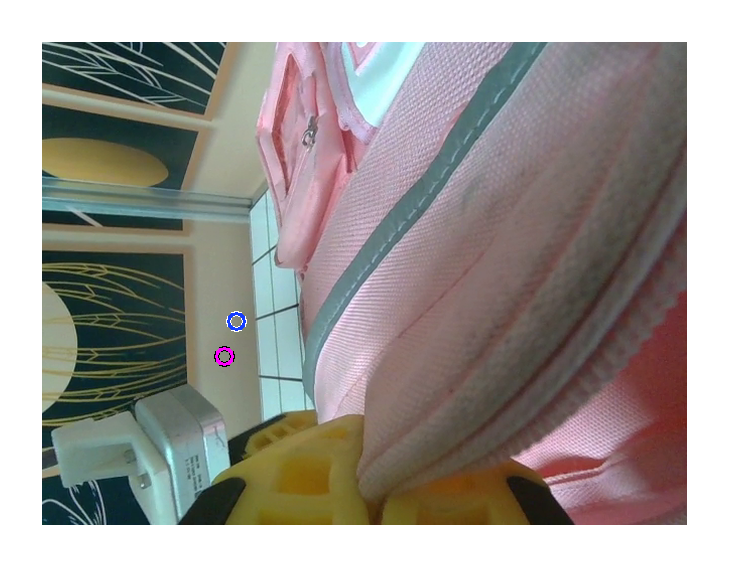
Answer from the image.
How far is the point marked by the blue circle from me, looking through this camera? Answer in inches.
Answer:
29.6 in from the camera.
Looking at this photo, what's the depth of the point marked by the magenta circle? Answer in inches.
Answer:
It's 28.9 in away.
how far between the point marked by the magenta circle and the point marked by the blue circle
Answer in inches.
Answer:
Around 2.7 in, point to point.
